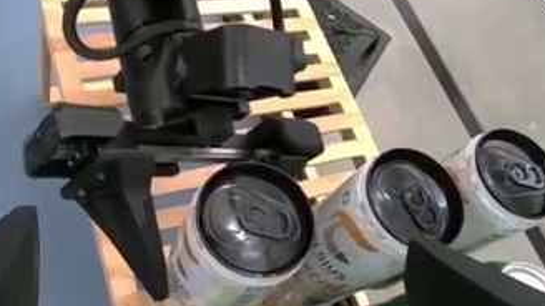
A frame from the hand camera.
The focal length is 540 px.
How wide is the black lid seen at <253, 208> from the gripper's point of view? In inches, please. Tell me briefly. 2 inches wide.
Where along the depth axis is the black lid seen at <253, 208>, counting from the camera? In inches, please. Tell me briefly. Approximately 10 inches.
